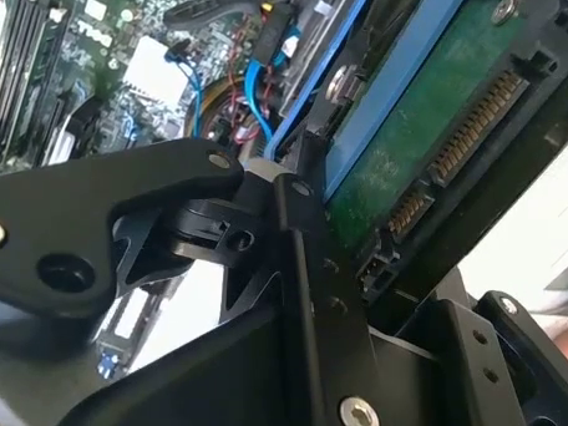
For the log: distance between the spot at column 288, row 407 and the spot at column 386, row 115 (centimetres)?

They're about 7.8 centimetres apart.

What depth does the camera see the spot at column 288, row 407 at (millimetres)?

I'd estimate 70 millimetres.

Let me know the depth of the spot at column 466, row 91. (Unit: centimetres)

9.6 centimetres or so.

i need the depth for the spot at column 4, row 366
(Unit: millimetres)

67 millimetres.

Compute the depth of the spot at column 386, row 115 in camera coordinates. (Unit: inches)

Maybe 4.8 inches.

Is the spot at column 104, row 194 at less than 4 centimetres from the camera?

no

